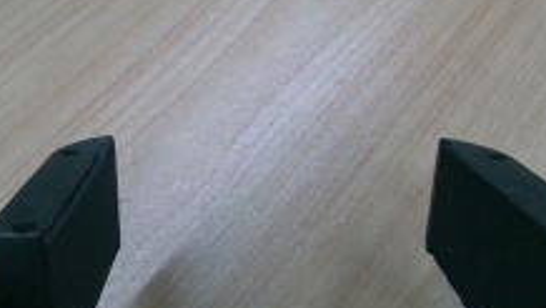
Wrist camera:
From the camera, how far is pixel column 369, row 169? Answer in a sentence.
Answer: Pixel column 369, row 169 is at a depth of 12.8 cm.
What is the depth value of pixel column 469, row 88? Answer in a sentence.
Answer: From the look of it, pixel column 469, row 88 is 13.9 cm from the camera.
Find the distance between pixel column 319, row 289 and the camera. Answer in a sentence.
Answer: The estimated depth of pixel column 319, row 289 from the camera is 11.4 cm.
